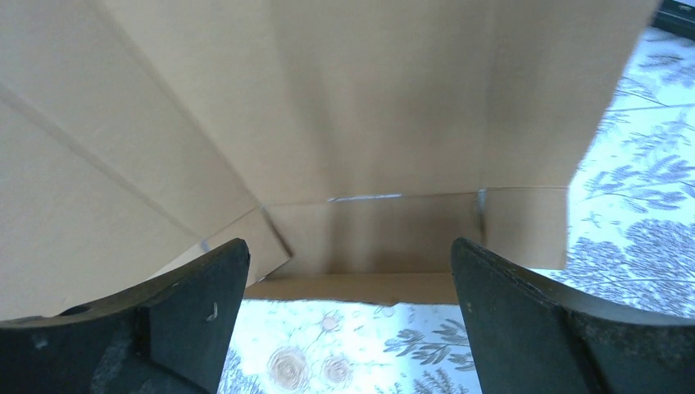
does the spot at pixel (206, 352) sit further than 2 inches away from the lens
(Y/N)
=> Y
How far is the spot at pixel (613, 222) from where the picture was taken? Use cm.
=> 24.3
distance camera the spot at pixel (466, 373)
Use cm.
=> 25.7
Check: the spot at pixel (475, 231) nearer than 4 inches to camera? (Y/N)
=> N
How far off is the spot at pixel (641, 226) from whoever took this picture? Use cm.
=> 23.9
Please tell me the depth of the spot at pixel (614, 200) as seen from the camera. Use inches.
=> 9.6
